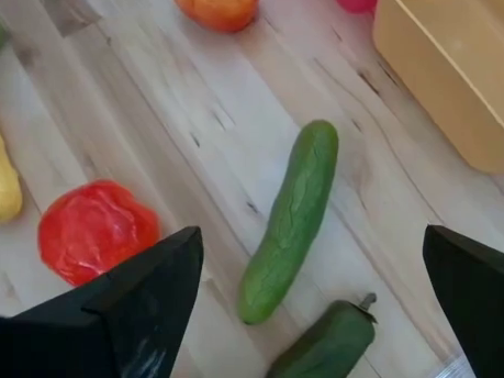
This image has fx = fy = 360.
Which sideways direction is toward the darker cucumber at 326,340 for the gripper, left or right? Right.
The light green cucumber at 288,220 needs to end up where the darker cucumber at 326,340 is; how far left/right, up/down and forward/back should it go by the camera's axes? Right: 2.7 centimeters; down: 8.3 centimeters; back: 0.7 centimeters.
